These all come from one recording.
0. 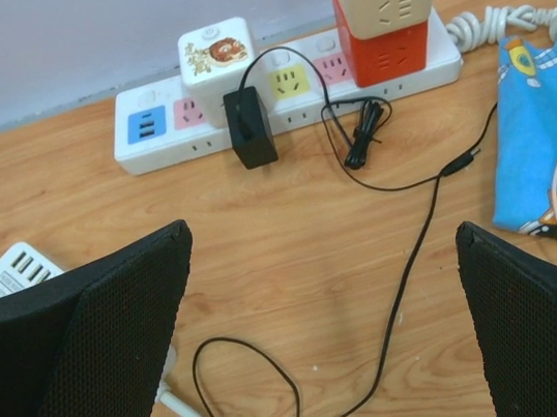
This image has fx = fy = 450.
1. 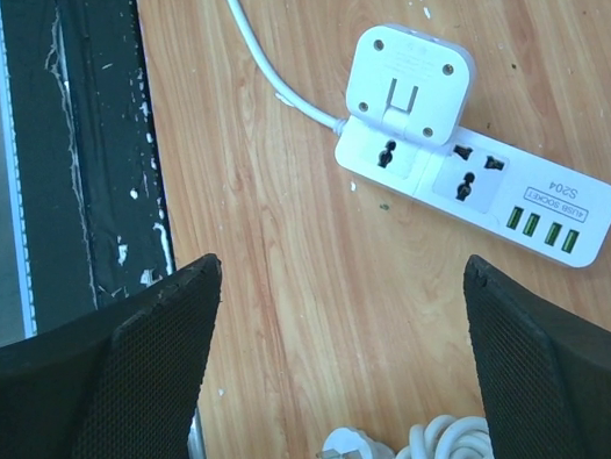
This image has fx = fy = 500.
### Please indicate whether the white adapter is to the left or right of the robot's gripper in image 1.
Right.

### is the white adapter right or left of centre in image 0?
Left.

